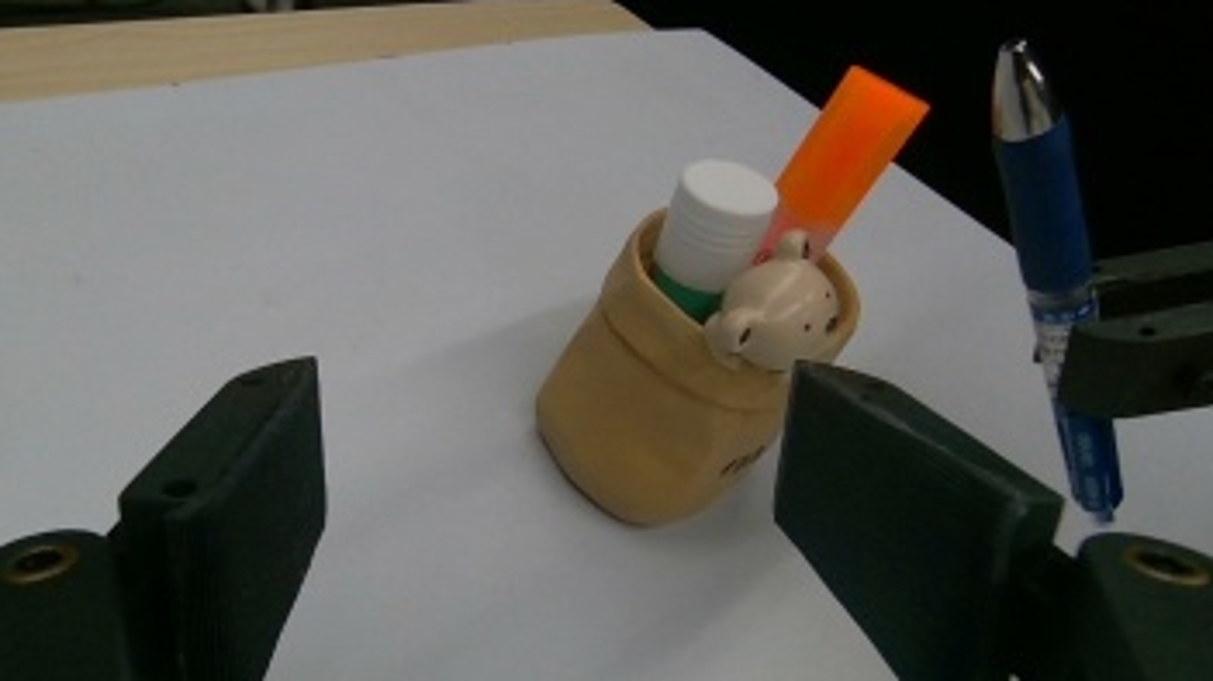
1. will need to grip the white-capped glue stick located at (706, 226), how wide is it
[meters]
0.023 meters
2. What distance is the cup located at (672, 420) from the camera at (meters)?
0.212 meters
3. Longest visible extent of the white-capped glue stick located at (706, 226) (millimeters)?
37 millimeters
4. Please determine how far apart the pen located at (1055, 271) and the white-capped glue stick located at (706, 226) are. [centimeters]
7.4 centimeters
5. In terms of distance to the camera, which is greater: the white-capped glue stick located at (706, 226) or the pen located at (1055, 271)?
the white-capped glue stick
